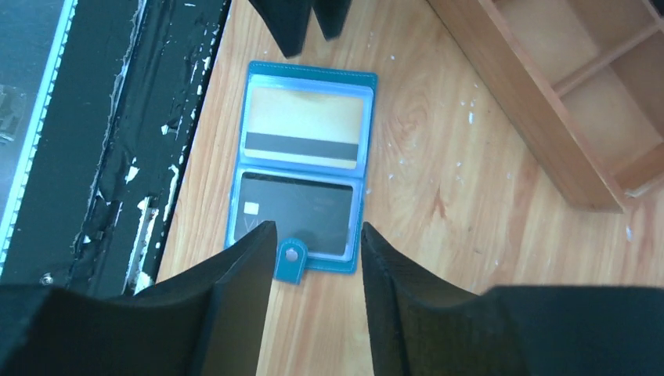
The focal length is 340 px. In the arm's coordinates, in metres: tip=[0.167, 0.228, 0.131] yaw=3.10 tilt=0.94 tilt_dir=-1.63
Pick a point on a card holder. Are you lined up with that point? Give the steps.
Card holder: pixel (308, 107)
Spot straight below the gripper: (319, 221)
Error right in the picture ≈ -0.009 m
Error up in the picture ≈ 0.086 m
Picture right, in the arm's axes = (cos(yaw), sin(yaw)) = (cos(3.10), sin(3.10)) = (-0.999, 0.042)
Picture up, in the arm's axes = (-sin(yaw), cos(yaw)) = (-0.042, -0.999)
Move = error right × picture right + error up × picture up = -0.009 × (-0.999, 0.042) + 0.086 × (-0.042, -0.999) = (0.005, -0.086) m
Goal = tip + move = (0.167, 0.228) + (0.005, -0.086) = (0.172, 0.142) m
Length of the move = √(0.005² + (-0.086)²) = 0.086 m
Lined up (within 0.02 m)? 0.086 ≥ 0.02, so no
